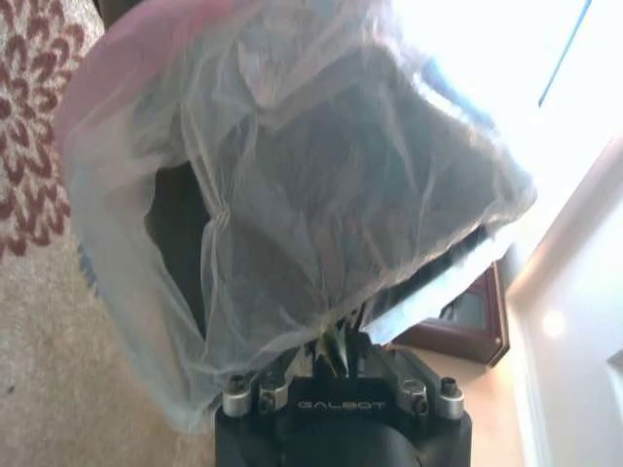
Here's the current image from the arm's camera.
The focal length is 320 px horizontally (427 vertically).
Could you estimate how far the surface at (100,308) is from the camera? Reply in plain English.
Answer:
Its depth is about 0.582 m.
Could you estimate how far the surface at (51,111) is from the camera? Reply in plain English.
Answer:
Its depth is about 0.476 m.
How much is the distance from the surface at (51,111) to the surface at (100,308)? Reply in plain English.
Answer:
Around 0.264 m, point to point.
